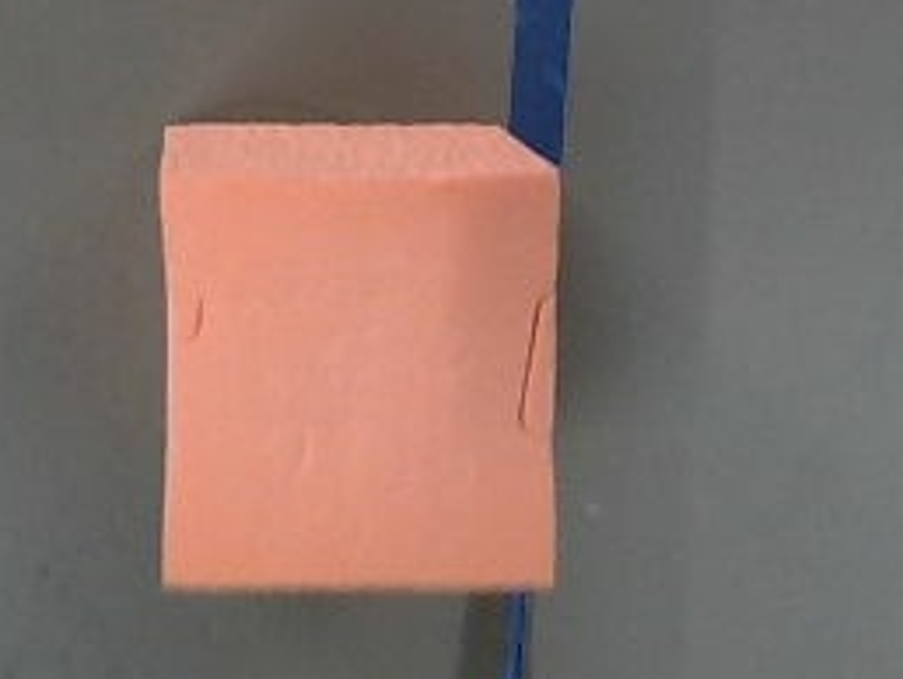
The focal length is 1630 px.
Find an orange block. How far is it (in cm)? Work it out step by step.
Pixel: (358, 271)
Opposite edges: (169, 357), (551, 357)
Span in pixels = 551 - 169 = 382 px
True span: about 5.5 cm
Distance from the camera = focal length * true span / span in pixels = 1630 * 5.5 / 382 = 23.5 cm
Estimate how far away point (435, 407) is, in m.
0.236
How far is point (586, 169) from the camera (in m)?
0.288
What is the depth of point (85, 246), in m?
0.288
